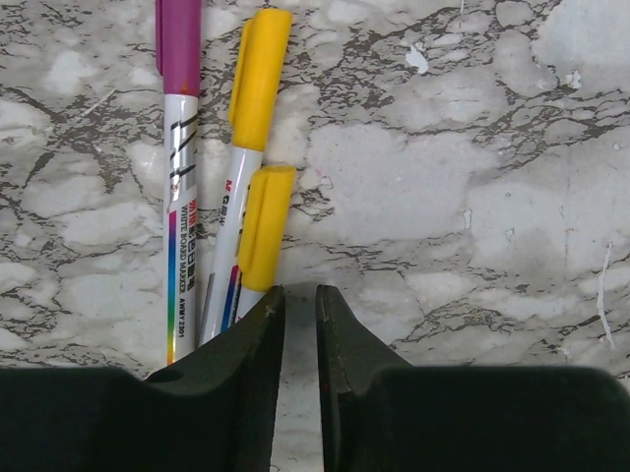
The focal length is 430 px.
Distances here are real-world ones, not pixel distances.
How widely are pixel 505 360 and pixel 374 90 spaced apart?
11.2 cm

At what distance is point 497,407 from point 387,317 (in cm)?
12.5

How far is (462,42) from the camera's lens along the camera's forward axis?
0.140 metres

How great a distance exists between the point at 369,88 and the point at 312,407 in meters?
0.117

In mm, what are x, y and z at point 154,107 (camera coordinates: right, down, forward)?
(-52, -42, 139)

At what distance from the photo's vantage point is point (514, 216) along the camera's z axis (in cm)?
15.2

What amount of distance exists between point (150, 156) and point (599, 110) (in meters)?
0.155

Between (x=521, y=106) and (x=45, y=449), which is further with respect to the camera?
(x=521, y=106)

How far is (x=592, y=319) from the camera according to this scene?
161 mm

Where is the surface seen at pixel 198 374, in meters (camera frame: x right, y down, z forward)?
(-0.020, 0.024, 0.073)

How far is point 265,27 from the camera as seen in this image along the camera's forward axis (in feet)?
0.416

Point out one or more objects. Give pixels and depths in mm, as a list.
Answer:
- marble counter [511,197]: 150 mm
- purple cap [178,40]: 127 mm
- yellow cap [260,74]: 129 mm

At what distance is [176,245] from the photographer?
0.460ft

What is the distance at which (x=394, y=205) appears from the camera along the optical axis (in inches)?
5.86

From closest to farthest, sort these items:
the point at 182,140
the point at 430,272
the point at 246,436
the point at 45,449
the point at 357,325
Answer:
the point at 45,449
the point at 246,436
the point at 357,325
the point at 182,140
the point at 430,272

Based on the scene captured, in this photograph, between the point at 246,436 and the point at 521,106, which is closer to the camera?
the point at 246,436

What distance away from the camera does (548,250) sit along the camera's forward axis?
0.508 ft

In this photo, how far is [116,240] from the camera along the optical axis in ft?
0.478
